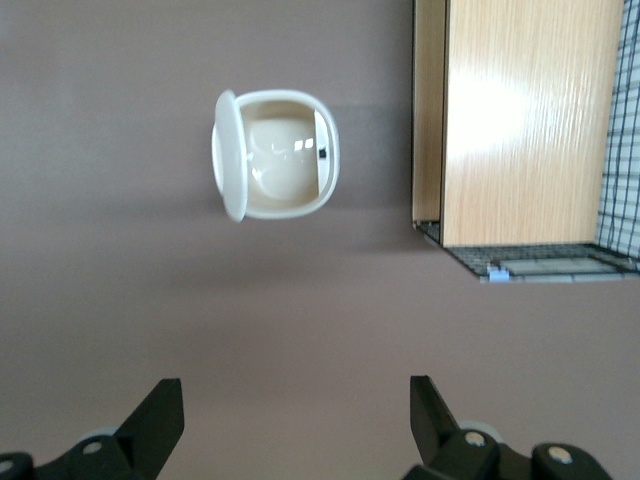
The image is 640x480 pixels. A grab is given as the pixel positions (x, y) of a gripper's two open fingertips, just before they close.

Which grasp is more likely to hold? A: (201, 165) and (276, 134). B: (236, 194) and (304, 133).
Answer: A

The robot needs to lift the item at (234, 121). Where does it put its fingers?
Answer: [[197, 159], [266, 168]]

